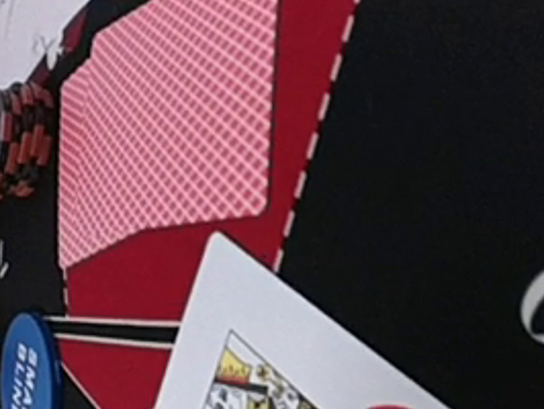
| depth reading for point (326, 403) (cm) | 12 |
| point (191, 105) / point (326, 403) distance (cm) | 8 |
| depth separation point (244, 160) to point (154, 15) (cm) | 4 |
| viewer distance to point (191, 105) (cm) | 17 |
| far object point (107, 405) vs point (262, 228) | point (107, 405) |
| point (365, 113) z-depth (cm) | 12 |
